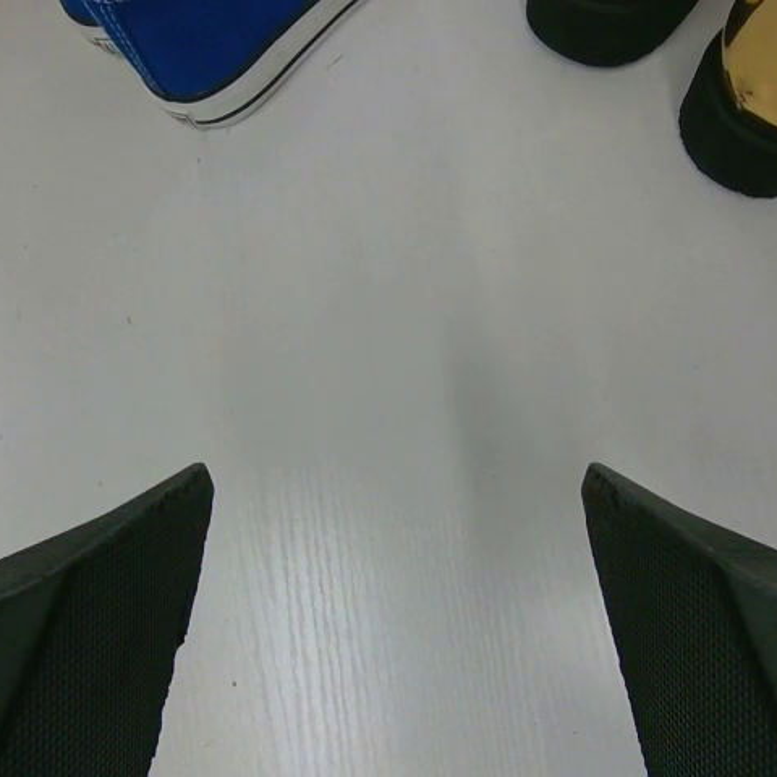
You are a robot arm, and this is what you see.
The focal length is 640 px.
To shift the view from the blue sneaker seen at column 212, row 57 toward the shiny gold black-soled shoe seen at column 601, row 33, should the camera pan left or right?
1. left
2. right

2. right

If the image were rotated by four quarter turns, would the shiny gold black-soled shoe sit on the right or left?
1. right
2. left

1. right

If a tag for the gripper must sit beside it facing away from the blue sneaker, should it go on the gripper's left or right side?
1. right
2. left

1. right

